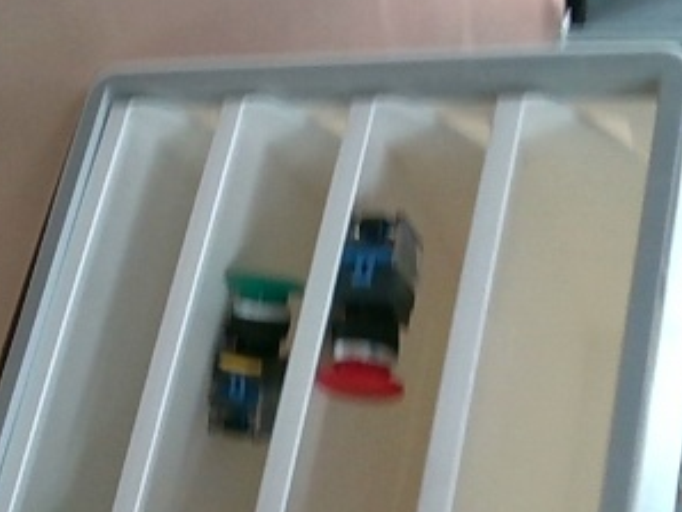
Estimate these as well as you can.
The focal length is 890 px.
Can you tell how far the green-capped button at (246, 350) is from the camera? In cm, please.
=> Around 41.9 cm.
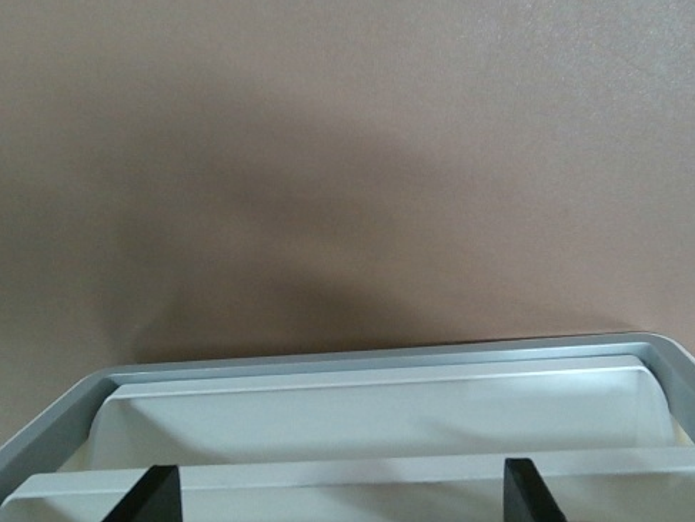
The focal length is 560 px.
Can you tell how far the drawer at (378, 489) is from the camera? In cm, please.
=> Around 18.5 cm.
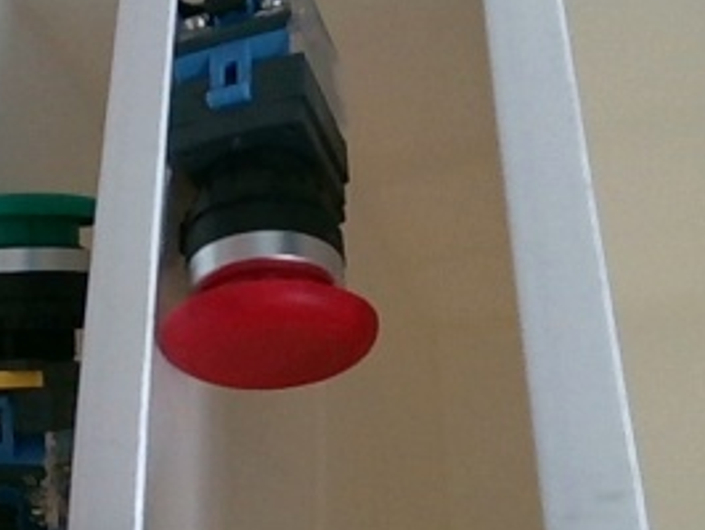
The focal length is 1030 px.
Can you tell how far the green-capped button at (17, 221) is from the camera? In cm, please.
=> Around 21.7 cm.
